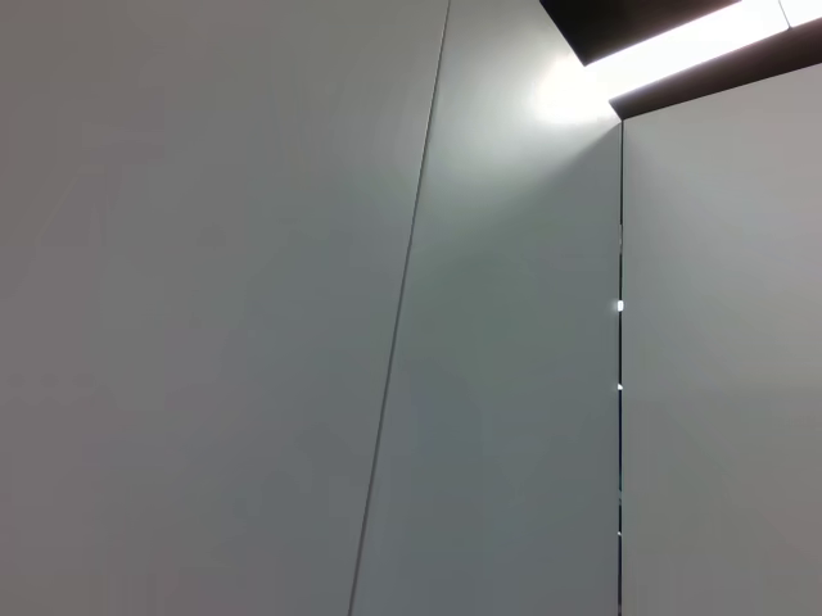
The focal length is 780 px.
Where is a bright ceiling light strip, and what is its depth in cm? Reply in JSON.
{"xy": [746, 22], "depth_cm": 205.1}
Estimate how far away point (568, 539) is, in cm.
77.7
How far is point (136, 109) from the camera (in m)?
0.39
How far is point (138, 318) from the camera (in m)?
0.38
